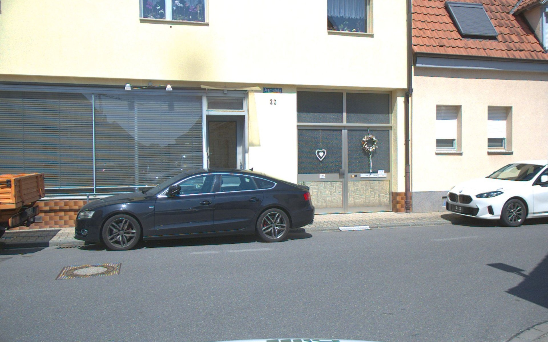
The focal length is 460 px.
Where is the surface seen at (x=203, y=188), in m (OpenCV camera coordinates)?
(-1.63, 0.43, 10.06)

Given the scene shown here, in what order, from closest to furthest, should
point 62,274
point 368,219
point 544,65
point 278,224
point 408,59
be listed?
point 62,274 < point 278,224 < point 368,219 < point 408,59 < point 544,65

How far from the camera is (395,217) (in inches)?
478

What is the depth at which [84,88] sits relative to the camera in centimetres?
1071

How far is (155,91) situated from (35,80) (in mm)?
2616

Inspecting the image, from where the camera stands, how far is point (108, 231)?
8.07 meters

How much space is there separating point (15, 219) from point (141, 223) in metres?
2.10

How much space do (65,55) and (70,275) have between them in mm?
6036

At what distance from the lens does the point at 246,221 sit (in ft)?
28.4

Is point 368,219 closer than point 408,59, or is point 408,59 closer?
point 368,219

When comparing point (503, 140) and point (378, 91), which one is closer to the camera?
point (378, 91)

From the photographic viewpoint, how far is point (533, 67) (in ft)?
44.4

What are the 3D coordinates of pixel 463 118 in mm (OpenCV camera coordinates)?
(5303, -1366, 13235)

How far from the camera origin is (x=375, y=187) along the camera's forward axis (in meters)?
13.0

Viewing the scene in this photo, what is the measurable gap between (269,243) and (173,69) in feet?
16.0

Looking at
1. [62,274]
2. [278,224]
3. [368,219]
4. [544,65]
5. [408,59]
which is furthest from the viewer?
[544,65]

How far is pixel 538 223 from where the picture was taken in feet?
36.2

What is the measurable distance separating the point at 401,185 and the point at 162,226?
23.6 ft

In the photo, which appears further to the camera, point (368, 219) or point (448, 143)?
point (448, 143)

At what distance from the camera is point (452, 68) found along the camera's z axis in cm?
1292

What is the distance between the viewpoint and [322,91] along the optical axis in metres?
12.5

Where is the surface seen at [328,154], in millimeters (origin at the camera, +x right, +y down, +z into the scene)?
(1379, -352, 12632)

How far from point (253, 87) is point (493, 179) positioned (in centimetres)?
638
